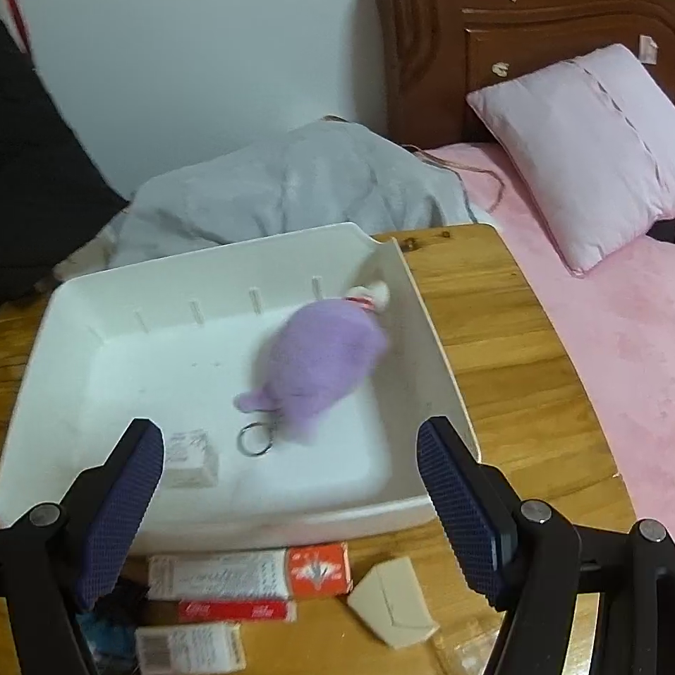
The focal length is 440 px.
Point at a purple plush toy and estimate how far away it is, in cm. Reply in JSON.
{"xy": [326, 351], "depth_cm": 30.0}
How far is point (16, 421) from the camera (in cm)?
27.0
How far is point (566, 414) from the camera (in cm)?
29.6
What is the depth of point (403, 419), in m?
0.319
